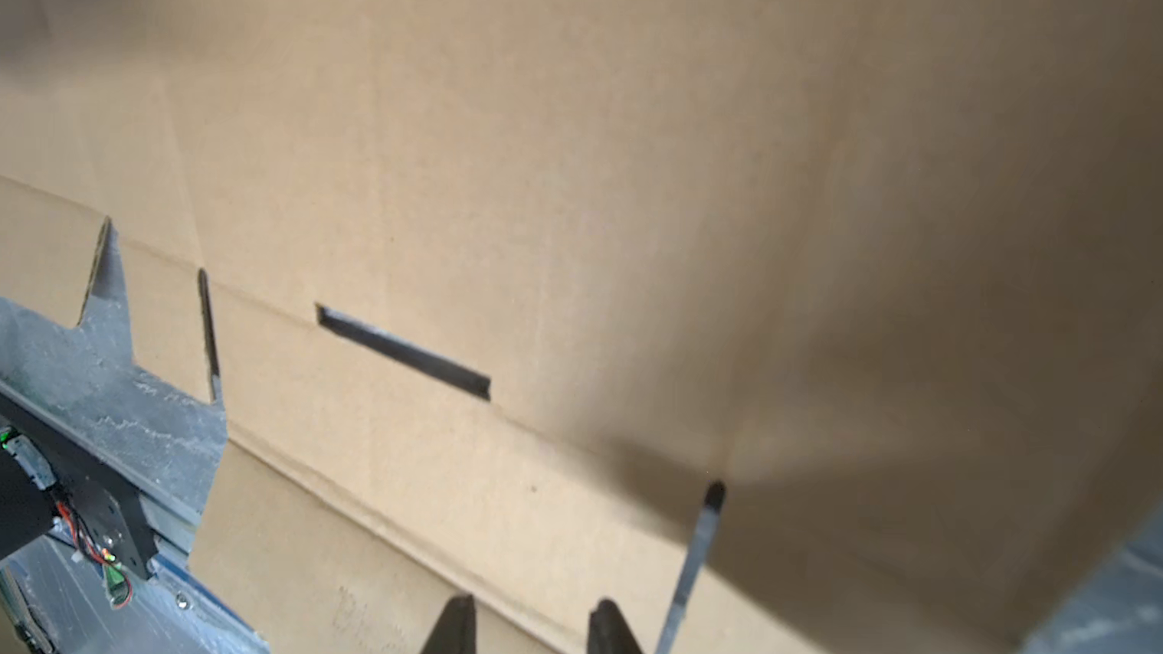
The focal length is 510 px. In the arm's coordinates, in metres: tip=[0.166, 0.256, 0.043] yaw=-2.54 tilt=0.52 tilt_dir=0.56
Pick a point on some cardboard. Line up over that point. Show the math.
Cardboard: at (820, 165)
Where the gripper would land: (592, 508)
Offset right in the image ~ 0.031 m
Offset up in the image ~ 0.075 m
Image right, in the arm's axes = (cos(yaw), sin(yaw)) = (cos(-2.54), sin(-2.54)) = (-0.824, -0.566)
Image up, in the arm's axes = (-sin(yaw), cos(yaw)) = (0.566, -0.824)
Move = offset right * image right + offset up * image up = 0.031 * (-0.824, -0.566) + 0.075 * (0.566, -0.824) = (0.017, -0.079) m
Target = tip + move = (0.166, 0.256) + (0.017, -0.079) = (0.183, 0.177) m
Distance to move = sqrt(0.017**2 + (-0.079)**2) = 0.081 m
Lined up already (within 0.02 m)? 0.081 >= 0.02, so no
